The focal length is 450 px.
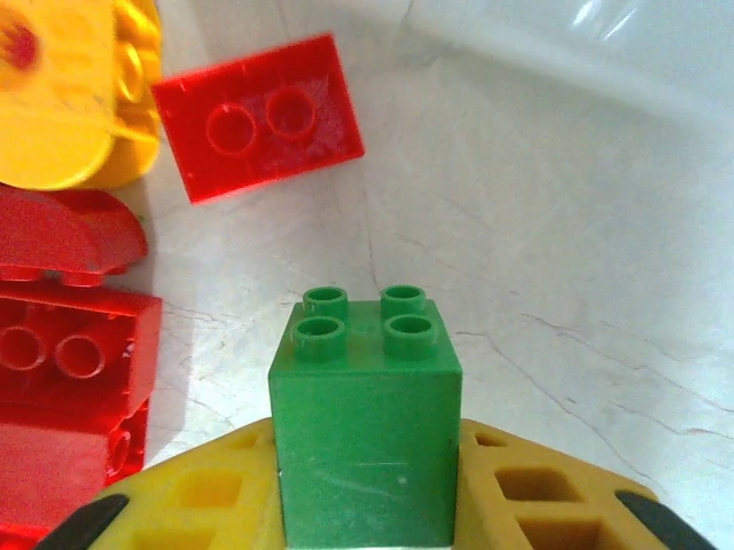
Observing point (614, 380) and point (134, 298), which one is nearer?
point (134, 298)

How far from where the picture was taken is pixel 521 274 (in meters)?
0.153

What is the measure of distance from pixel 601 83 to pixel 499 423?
0.393 ft

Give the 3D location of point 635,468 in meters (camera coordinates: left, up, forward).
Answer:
(-0.105, -0.074, 0.171)

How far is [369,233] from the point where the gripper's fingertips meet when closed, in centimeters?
7.2

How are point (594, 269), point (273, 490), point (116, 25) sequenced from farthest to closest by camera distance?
point (594, 269)
point (116, 25)
point (273, 490)

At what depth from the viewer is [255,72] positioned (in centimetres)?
11.3

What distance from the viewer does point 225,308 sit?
0.147m

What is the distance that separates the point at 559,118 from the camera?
0.143 meters

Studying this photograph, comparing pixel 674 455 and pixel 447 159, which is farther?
pixel 674 455

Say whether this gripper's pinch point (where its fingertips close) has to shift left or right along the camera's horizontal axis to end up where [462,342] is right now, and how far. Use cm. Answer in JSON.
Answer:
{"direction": "right", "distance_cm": 3.3}

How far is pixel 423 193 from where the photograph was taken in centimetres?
14.5

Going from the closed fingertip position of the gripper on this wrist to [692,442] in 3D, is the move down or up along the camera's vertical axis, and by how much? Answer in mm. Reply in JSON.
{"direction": "down", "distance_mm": 29}

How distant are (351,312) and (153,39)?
100 millimetres

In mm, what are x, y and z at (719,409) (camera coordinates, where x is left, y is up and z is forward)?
(-136, -51, 169)

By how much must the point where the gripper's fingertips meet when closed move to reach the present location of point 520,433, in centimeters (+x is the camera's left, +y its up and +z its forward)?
(-5.7, -2.3, 7.2)

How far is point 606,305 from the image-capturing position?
0.157 metres

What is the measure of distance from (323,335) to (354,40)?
10.2 cm

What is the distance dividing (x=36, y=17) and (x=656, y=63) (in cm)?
17.2

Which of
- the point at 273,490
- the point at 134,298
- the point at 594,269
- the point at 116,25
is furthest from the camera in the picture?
the point at 594,269

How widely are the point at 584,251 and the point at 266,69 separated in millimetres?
116

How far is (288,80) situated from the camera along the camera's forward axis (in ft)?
0.376

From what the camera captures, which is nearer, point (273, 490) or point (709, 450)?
point (273, 490)

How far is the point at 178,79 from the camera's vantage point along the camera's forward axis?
4.37 inches

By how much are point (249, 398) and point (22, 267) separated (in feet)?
0.250

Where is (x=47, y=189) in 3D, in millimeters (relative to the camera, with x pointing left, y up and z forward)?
(75, 21, 107)

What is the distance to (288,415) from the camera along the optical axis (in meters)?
0.067
